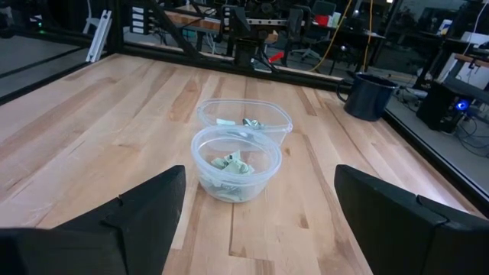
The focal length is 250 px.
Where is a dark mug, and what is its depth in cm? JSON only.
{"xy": [372, 90], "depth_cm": 55.6}
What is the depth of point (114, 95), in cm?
46.9
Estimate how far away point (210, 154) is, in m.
0.36
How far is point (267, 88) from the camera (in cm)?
65.4
